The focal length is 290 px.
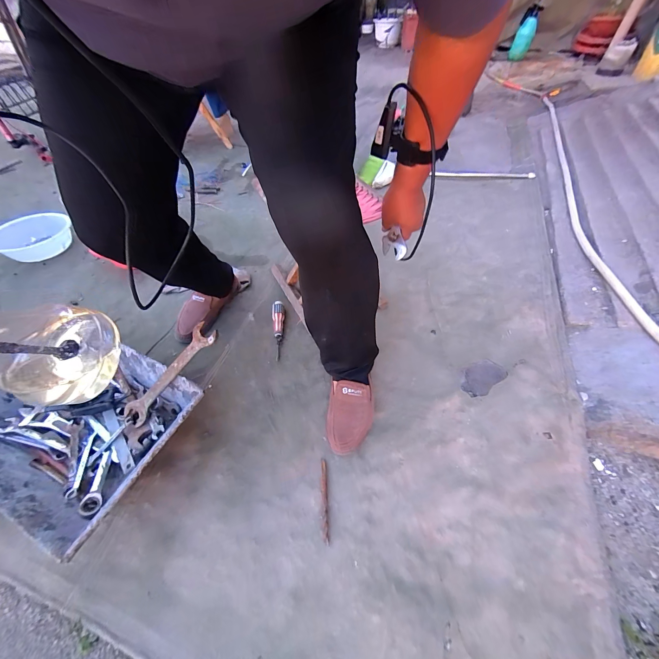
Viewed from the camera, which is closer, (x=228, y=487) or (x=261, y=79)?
(x=261, y=79)

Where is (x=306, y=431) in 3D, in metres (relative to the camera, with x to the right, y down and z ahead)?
(-0.050, 0.225, 0.634)

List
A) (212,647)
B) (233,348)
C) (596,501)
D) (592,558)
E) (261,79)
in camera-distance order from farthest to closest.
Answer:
(233,348), (596,501), (592,558), (212,647), (261,79)

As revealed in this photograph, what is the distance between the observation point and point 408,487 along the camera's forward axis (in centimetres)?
56.4

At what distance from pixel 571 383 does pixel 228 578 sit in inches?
32.13

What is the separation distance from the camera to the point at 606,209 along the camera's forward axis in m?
1.022

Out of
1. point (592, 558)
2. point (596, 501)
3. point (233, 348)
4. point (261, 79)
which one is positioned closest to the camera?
point (261, 79)

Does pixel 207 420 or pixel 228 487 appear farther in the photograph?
pixel 207 420

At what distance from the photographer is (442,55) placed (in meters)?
0.321

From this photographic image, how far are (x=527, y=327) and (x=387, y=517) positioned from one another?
0.619m

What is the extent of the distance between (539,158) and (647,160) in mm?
407

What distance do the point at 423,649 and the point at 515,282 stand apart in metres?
0.901

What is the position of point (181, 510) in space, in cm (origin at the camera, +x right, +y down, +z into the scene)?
(-27.9, 34.1, 54.3)

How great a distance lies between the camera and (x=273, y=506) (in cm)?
54.6

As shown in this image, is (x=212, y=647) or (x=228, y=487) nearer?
(x=212, y=647)

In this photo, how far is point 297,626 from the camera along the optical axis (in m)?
0.445

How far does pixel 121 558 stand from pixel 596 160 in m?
2.014

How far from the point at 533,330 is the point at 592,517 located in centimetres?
43.7

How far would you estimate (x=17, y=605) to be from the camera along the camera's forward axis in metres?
0.476

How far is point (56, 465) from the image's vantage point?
1.910 ft

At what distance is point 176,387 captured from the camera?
2.055 ft

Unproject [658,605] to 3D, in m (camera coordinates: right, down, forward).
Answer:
(0.508, 0.427, 0.445)

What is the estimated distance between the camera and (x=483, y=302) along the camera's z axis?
86.6 centimetres
